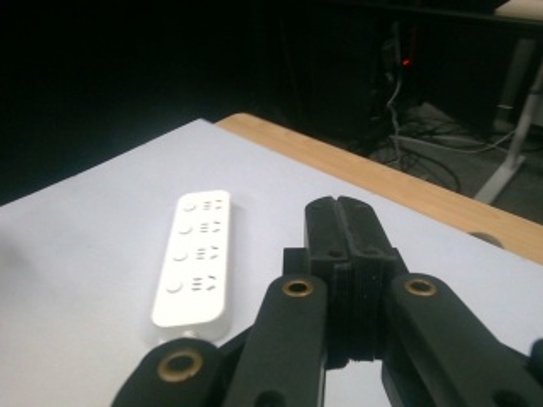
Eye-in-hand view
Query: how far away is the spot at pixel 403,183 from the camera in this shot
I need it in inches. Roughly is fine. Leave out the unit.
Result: 22
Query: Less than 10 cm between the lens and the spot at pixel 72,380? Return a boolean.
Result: False
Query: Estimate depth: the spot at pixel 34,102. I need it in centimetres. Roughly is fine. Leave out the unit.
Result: 87
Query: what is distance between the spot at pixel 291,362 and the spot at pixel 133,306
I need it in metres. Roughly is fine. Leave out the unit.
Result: 0.38
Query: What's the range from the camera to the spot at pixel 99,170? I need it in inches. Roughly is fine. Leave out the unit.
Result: 24
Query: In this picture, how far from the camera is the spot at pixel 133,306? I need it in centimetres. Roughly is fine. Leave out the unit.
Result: 40
